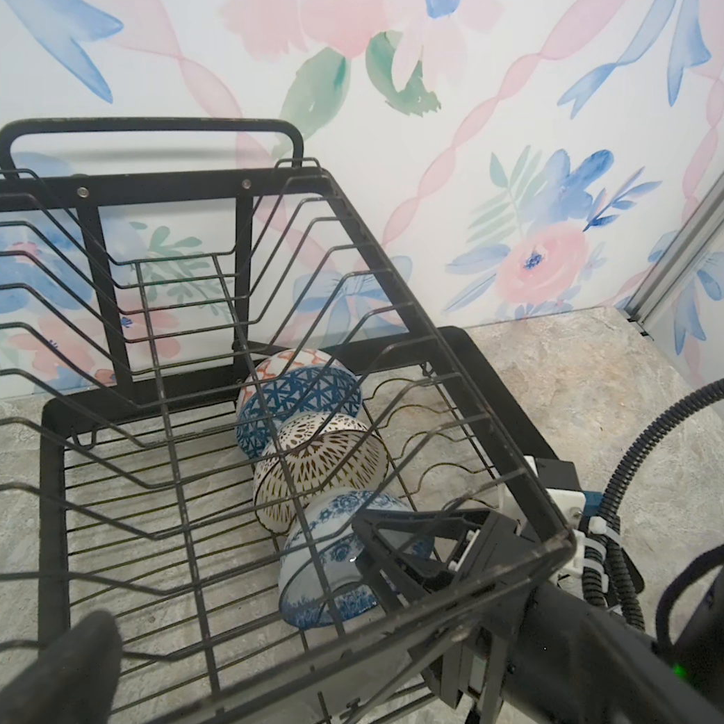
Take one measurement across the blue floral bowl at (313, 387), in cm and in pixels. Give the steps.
Physical size: about 10.9 cm
Opposite edges: (235, 431), (357, 378)
Size in the image = sqrt((357 - 235)^2 + (431 - 378)^2) = 133 px
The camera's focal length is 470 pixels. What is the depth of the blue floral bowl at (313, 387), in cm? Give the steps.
Distance = focal length * physical size / size in the image = 470 * 10.9 / 133 = 38.5 cm
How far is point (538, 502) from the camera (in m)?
0.18
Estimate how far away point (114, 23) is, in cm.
30.2
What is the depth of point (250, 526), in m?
0.41
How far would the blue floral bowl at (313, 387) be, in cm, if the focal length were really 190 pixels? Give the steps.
Distance = focal length * physical size / size in the image = 190 * 10.9 / 133 = 15.6 cm
